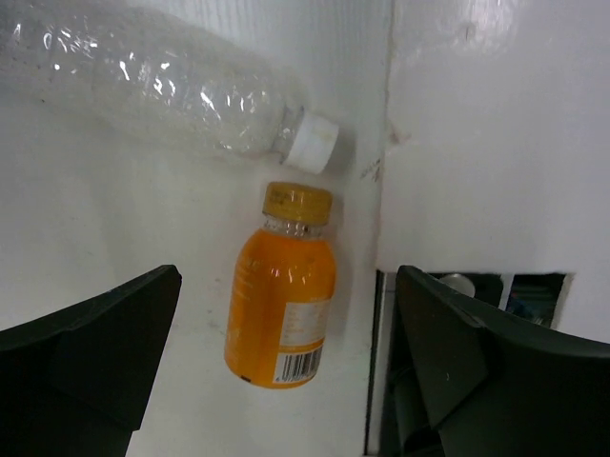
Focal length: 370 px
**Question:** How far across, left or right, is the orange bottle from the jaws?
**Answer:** 0.7 cm to the left

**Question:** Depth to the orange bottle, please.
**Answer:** 20.3 cm

